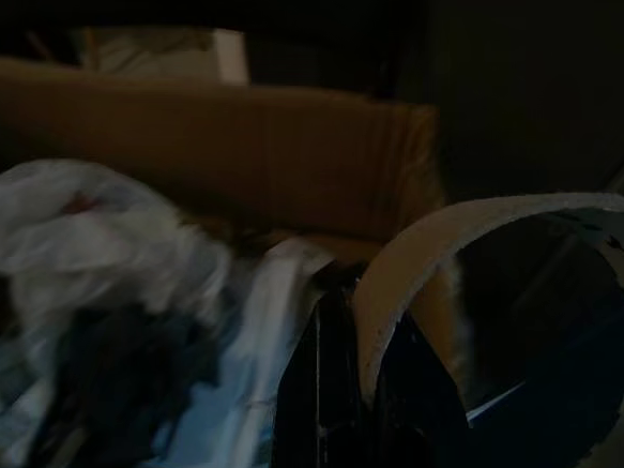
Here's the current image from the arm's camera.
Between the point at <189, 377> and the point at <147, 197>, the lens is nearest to the point at <189, 377>.
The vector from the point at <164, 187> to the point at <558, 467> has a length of 41.8 cm.
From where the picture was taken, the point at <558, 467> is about 11.7 cm away.
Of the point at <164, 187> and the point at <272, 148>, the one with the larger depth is the point at <164, 187>.
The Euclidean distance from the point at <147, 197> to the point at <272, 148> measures 13.0 cm.
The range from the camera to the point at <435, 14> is 43.0 cm.
